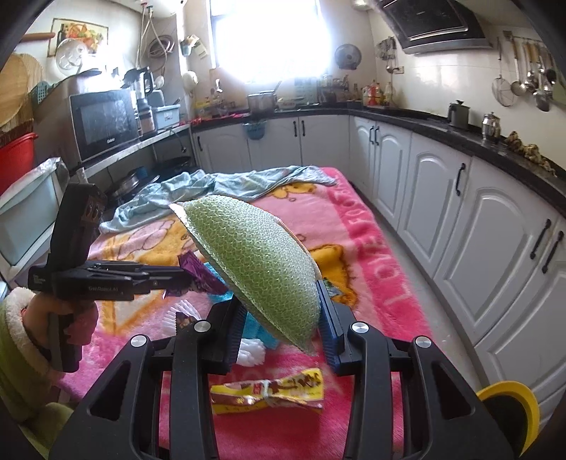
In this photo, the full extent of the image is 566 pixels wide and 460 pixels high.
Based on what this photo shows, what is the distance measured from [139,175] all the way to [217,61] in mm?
1478

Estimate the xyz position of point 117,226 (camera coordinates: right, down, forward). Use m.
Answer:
(-0.521, -0.018, 0.549)

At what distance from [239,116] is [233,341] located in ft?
5.738

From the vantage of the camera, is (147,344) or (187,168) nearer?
(147,344)

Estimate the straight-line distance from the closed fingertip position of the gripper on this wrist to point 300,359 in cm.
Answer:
15.5

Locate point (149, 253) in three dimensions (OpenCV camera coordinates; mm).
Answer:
(-305, 48, 435)

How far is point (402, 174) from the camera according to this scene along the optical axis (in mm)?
1001

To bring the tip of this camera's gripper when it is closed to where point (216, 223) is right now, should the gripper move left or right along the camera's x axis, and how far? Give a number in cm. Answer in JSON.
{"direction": "left", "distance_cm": 2.8}

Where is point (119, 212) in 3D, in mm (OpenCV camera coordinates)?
(-575, -72, 612)

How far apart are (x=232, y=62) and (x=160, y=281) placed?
2236 mm

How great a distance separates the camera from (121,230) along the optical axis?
54.0 centimetres

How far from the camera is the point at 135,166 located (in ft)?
4.172

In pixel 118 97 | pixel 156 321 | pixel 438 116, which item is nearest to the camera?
pixel 156 321

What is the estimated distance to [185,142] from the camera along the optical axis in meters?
1.505

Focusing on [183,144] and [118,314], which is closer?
[118,314]

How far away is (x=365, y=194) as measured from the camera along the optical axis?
158.0 cm

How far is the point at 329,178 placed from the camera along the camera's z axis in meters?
0.667

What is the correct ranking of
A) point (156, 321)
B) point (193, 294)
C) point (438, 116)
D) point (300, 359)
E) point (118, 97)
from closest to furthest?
1. point (300, 359)
2. point (156, 321)
3. point (193, 294)
4. point (118, 97)
5. point (438, 116)

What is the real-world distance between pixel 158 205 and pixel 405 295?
0.683 meters

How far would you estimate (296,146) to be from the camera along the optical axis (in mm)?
1639

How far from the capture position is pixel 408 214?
1.011m

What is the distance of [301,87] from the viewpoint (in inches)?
71.04

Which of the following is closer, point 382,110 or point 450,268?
point 450,268

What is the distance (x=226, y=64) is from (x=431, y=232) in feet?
7.135

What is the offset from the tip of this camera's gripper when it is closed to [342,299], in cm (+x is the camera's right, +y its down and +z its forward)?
(9.0, 6.2, 17.1)

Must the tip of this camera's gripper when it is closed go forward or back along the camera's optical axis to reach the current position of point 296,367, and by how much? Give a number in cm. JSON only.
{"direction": "forward", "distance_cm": 9.1}

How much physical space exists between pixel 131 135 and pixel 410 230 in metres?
1.459
